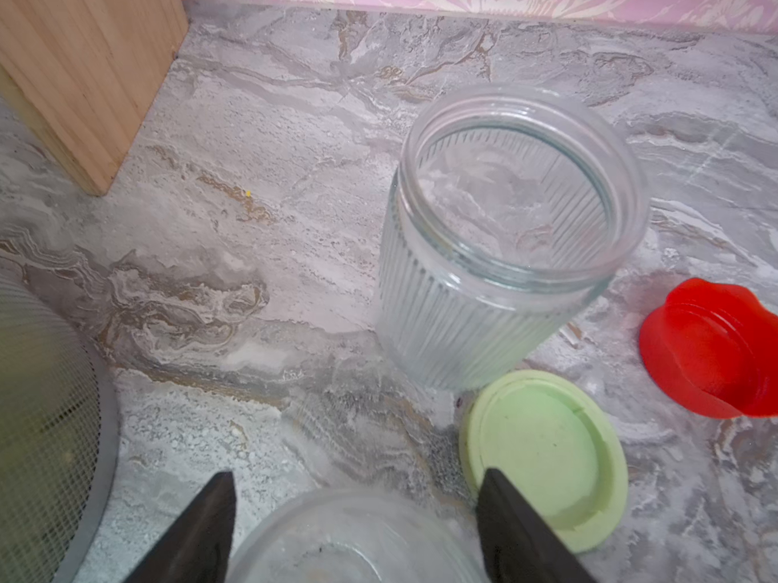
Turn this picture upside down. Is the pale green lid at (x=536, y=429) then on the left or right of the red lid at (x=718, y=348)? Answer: right
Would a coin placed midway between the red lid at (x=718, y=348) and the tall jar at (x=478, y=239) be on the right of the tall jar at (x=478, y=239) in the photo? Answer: yes
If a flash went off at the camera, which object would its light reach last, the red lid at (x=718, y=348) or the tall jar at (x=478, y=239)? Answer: the red lid
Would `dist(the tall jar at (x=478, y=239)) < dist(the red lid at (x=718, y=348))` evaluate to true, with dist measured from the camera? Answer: yes
